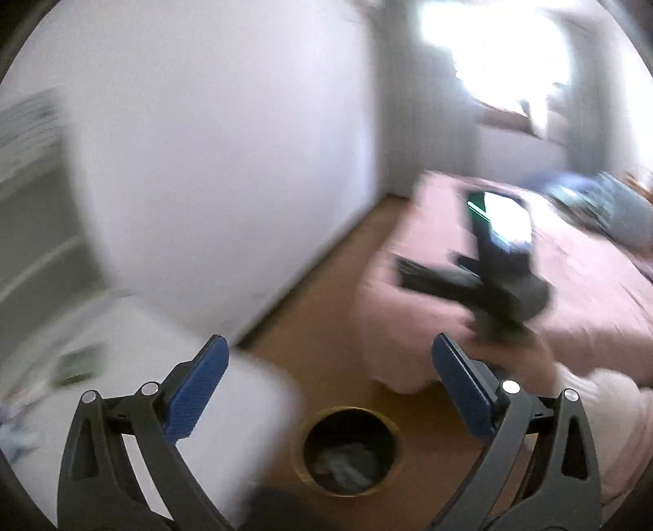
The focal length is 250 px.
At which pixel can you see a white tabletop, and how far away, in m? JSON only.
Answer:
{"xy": [135, 339], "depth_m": 0.265}

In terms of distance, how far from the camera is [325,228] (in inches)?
58.77

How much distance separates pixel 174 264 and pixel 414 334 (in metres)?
0.715

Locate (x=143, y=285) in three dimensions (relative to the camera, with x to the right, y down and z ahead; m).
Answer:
(-0.517, 0.043, 0.582)

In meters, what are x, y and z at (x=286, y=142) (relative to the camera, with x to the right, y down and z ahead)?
(-0.168, -0.565, 1.002)

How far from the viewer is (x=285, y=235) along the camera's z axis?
1158 millimetres

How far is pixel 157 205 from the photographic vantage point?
57.0cm

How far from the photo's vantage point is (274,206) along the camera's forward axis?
1.036 m

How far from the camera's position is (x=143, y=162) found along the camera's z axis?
48.8cm

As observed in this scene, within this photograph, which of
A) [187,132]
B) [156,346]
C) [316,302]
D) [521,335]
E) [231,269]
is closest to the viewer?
[521,335]

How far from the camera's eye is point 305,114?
1.062 metres

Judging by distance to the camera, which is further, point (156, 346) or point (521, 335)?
point (156, 346)

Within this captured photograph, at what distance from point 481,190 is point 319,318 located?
106.2 centimetres

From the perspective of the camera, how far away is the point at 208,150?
67.4cm

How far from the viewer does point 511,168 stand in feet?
5.808

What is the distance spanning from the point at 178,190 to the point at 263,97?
1.696 feet

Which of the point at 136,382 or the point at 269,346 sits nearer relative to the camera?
the point at 136,382

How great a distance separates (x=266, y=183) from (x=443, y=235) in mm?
722
